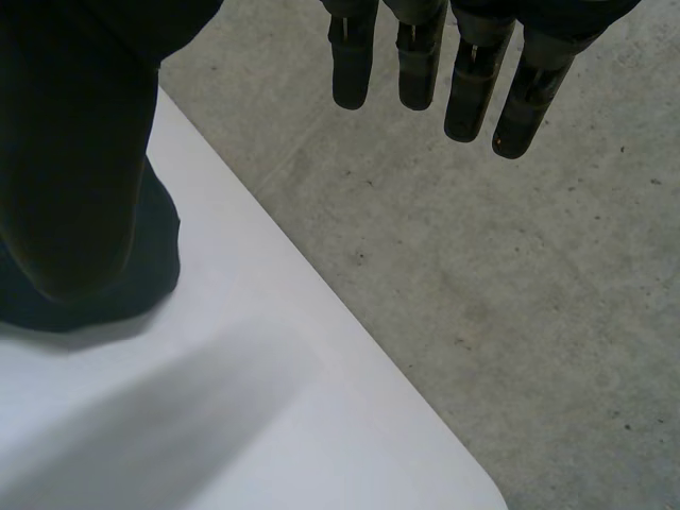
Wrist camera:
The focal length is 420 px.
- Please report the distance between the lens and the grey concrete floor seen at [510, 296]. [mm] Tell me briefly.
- 616 millimetres.
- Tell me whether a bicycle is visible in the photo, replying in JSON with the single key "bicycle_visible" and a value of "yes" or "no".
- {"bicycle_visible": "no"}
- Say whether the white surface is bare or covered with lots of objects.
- The white surface is mostly bare.
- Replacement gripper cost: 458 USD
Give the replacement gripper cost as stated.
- The replacement gripper costs 458 USD.
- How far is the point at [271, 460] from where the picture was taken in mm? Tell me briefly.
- Around 460 millimetres.
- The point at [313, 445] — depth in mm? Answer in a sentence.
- The depth is 505 millimetres.
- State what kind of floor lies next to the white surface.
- A grey concrete floor lies next to the white surface.
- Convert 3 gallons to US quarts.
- 12 US quarts
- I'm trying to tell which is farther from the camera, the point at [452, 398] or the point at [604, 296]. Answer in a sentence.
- The point at [452, 398] is deeper.
